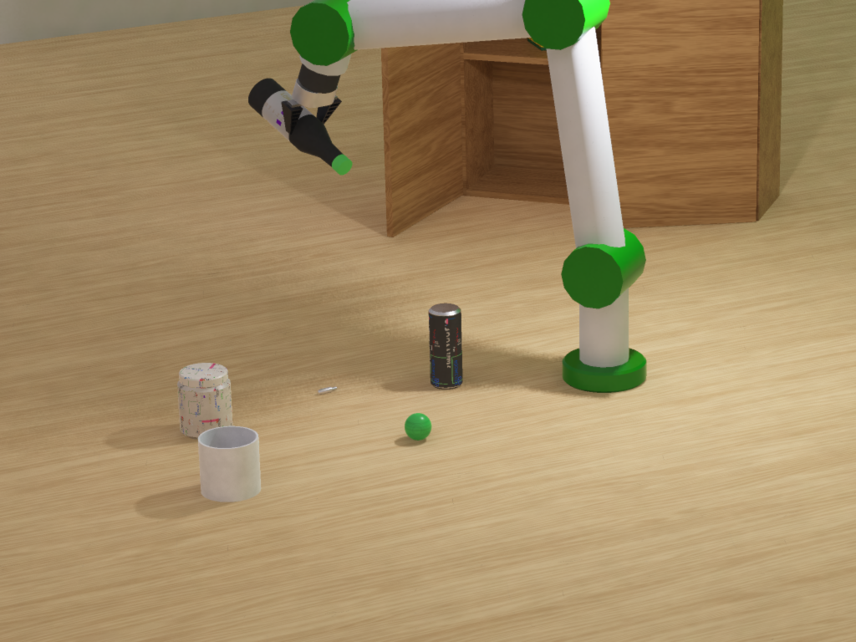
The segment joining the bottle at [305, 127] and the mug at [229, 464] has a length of 0.73 m.
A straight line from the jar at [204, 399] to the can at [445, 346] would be 0.43 m long.
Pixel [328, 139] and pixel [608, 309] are 0.55 m apart.
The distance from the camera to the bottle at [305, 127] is 4.60 m.
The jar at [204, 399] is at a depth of 4.33 m.
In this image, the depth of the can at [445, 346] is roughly 4.51 m.
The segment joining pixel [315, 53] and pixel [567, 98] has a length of 0.42 m.
